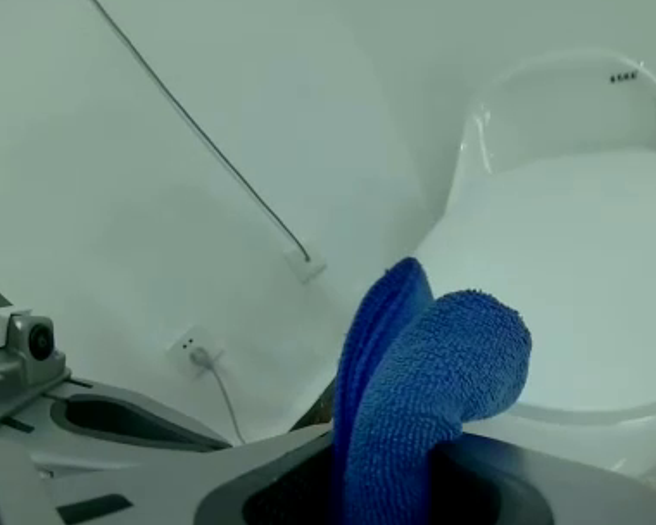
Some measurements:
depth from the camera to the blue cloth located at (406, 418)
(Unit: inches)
2.5in
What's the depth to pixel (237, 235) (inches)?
24.0in
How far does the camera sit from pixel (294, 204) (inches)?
27.3in
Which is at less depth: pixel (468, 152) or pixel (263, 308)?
pixel (468, 152)
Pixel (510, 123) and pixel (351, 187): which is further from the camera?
pixel (351, 187)
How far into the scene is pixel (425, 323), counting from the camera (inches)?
3.3in
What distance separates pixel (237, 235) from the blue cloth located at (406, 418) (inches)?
23.7in
